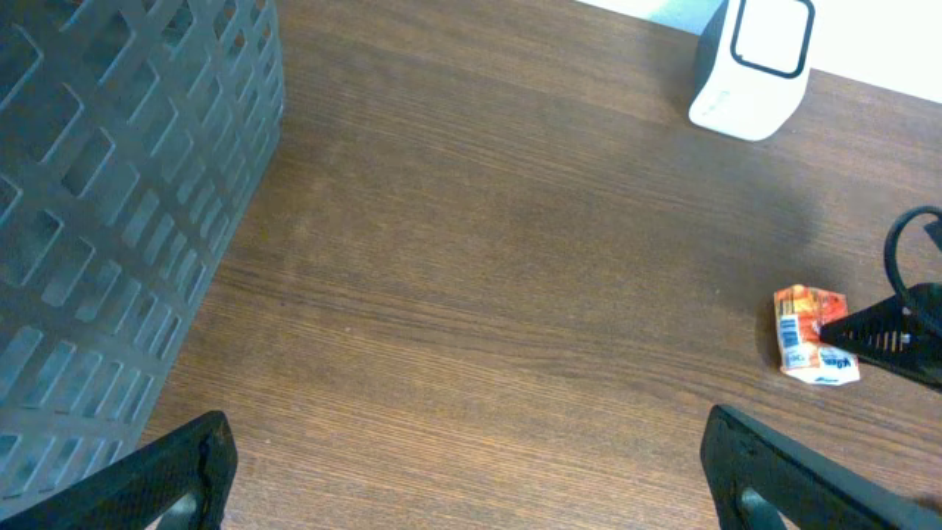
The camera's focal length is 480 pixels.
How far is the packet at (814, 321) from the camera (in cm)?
38.1
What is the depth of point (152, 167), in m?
0.22
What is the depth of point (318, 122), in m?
0.43
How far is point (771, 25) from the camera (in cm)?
44.9
